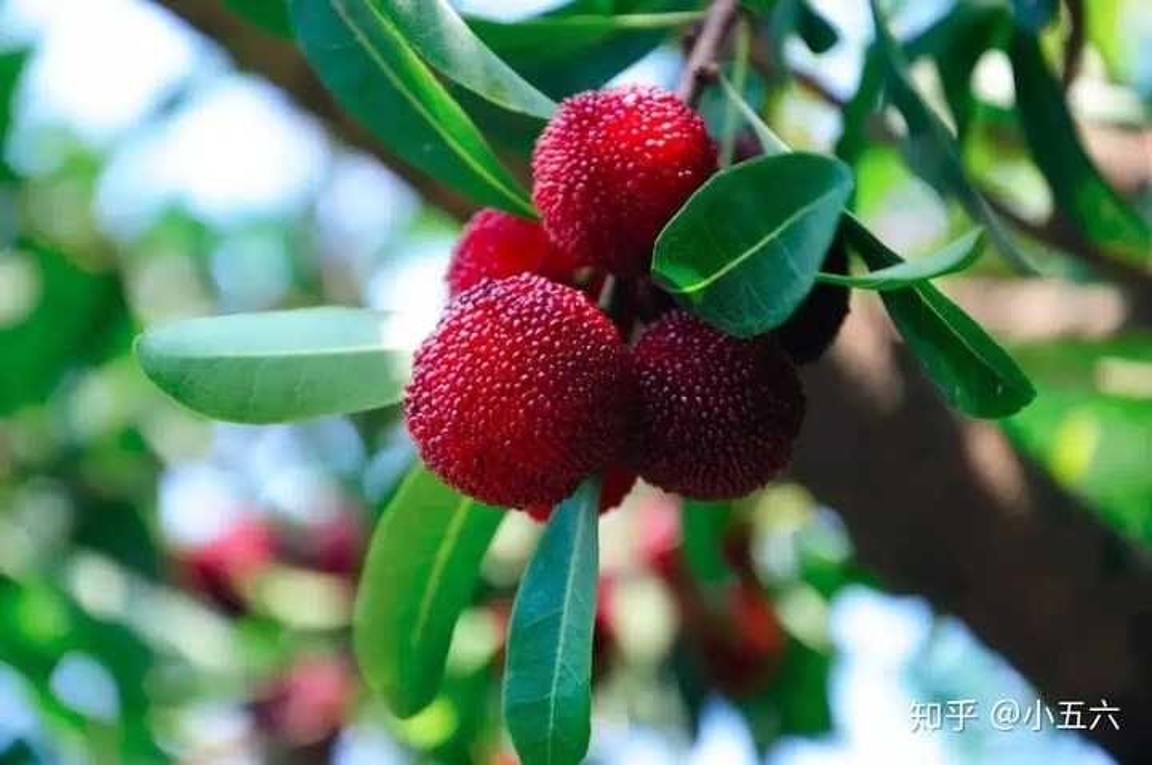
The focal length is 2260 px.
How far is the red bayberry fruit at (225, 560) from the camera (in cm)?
158.3
